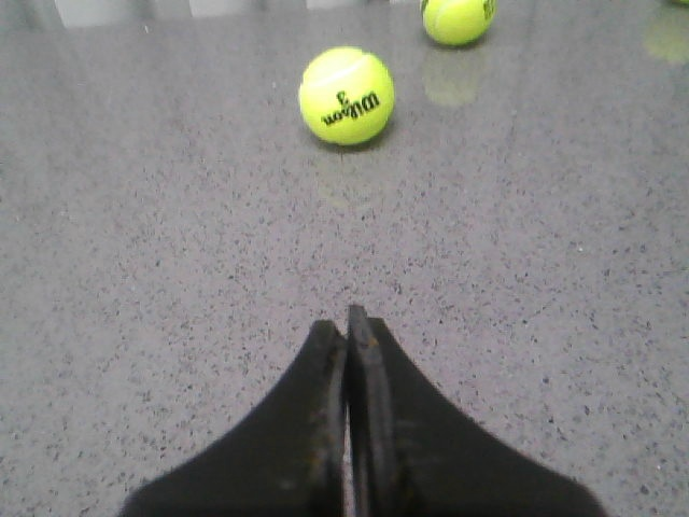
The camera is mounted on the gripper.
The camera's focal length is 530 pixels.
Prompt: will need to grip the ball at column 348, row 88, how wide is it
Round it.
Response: About 7 centimeters

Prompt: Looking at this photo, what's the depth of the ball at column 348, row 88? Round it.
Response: About 36 centimeters

